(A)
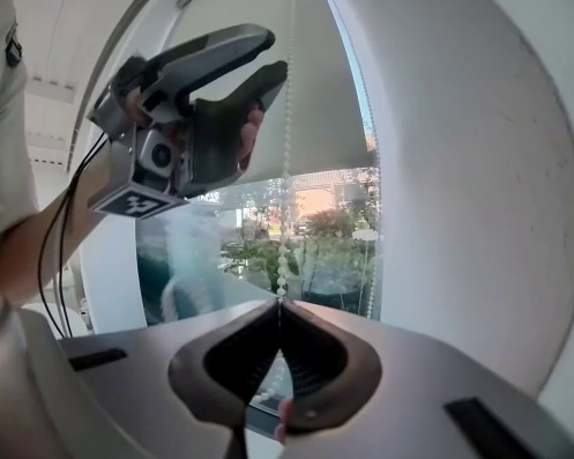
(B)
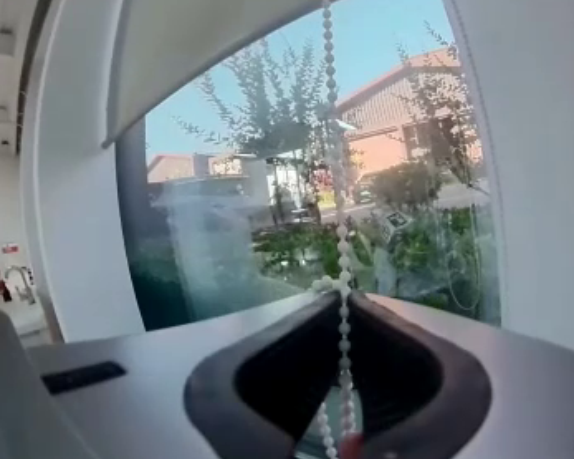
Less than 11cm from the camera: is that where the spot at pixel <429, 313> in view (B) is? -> yes
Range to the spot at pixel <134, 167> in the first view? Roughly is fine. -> ~9cm
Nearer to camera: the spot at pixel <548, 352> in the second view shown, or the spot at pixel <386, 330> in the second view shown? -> the spot at pixel <548, 352> in the second view shown
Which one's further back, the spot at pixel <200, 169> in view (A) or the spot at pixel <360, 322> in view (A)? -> the spot at pixel <200, 169> in view (A)
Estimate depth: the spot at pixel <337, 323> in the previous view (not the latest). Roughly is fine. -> ~8cm
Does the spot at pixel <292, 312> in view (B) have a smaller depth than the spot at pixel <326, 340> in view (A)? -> no
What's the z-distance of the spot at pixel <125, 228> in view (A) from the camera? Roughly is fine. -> ~50cm
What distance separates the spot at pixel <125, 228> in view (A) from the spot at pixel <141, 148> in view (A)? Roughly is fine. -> ~64cm
